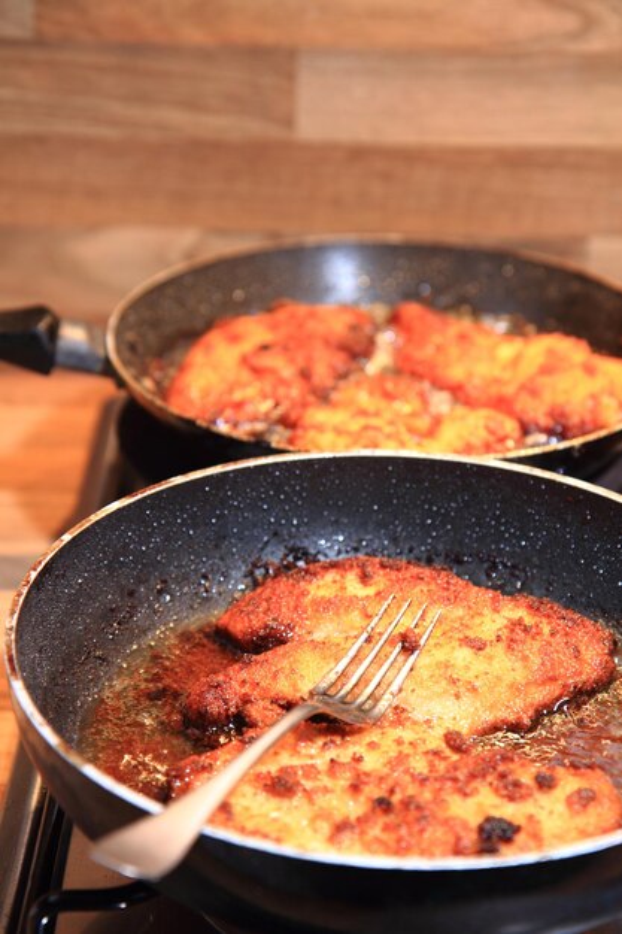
farther one between the fork tine at column 399, row 676 and the fork handle at column 187, row 812: The fork tine.
the fork handle at column 187, row 812 / the surface at column 566, row 499 distance: 0.355 m.
closer to viewer the surface at column 230, row 408 vs the metal fork at column 202, row 801: The metal fork at column 202, row 801.
the surface at column 540, row 433 vs the surface at column 269, row 803 farther: The surface at column 540, row 433.
the surface at column 566, row 499 z-depth: 0.936 m.
straight-line distance the fork tine at column 399, row 676 to the metal fork at column 202, row 801: 0.193 m.
